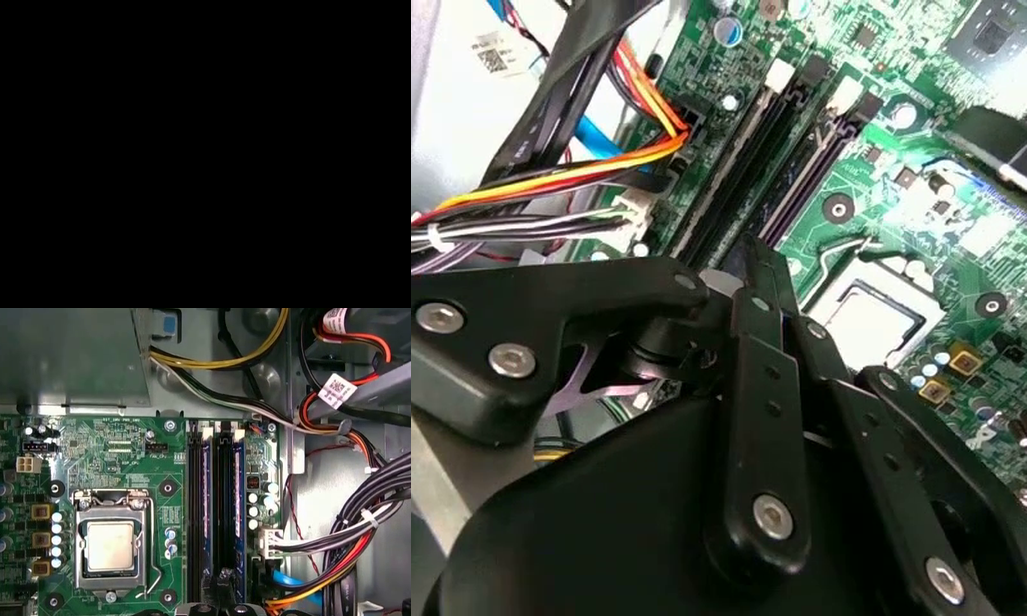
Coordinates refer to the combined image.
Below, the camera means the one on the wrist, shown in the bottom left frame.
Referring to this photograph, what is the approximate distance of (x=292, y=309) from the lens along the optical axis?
0.756 ft

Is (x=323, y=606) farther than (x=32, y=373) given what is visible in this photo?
Yes

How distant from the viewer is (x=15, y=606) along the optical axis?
18.5 centimetres

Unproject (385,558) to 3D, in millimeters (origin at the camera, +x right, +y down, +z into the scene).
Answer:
(149, 80, 243)

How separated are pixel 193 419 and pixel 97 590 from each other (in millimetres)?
133

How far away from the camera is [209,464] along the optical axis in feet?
0.631

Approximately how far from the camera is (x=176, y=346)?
0.223 m

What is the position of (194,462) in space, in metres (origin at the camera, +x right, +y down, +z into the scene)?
(-0.008, 0.000, 0.204)

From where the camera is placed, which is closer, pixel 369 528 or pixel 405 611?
pixel 369 528

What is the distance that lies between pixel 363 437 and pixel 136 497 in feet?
0.509

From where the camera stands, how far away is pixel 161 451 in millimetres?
199

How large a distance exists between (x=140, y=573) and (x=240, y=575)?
6.6 cm

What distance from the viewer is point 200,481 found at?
204mm

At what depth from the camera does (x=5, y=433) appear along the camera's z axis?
0.192 metres

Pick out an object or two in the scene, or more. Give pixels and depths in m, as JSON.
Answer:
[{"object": "processor socket", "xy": [111, 545], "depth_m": 0.191}]

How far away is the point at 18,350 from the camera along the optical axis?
120 millimetres

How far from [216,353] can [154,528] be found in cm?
13.7

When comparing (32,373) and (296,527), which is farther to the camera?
(296,527)
